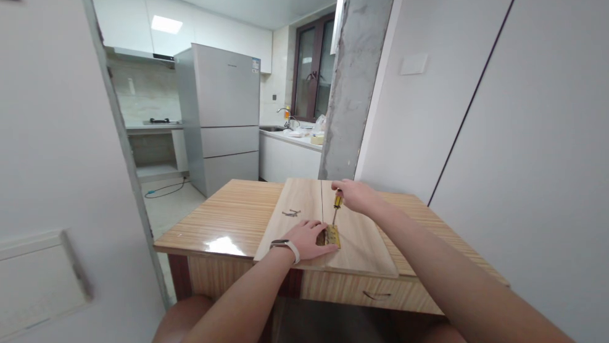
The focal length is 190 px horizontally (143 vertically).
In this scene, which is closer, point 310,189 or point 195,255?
point 195,255

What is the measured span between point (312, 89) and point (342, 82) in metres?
1.348

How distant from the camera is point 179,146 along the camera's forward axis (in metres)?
2.166

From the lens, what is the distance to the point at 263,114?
9.273ft

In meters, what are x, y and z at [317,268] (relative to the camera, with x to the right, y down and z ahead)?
(0.030, 0.292, 0.490)

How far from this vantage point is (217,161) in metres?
1.790

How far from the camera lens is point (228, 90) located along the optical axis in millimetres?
1459

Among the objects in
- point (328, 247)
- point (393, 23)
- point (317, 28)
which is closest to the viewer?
point (328, 247)

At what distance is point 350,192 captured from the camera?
0.446 meters

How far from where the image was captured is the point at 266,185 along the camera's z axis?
930 millimetres

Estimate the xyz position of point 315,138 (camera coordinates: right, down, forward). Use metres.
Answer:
(0.081, -0.322, 1.395)

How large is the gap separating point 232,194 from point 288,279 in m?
0.429

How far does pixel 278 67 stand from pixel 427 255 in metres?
2.765

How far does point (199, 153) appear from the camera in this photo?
1.718 m

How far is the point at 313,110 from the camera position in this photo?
2264 millimetres

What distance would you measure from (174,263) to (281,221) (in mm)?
332

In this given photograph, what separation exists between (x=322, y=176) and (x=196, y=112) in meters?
1.202

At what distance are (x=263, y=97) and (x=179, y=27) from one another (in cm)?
139.9

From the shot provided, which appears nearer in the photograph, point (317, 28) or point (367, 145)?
point (367, 145)

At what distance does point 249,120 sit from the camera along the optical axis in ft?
5.490

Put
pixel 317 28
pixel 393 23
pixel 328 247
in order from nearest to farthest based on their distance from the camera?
1. pixel 328 247
2. pixel 393 23
3. pixel 317 28

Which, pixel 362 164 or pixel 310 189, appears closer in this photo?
pixel 310 189

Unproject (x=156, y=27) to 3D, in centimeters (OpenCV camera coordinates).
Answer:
(-186.8, -239.7, 209.2)
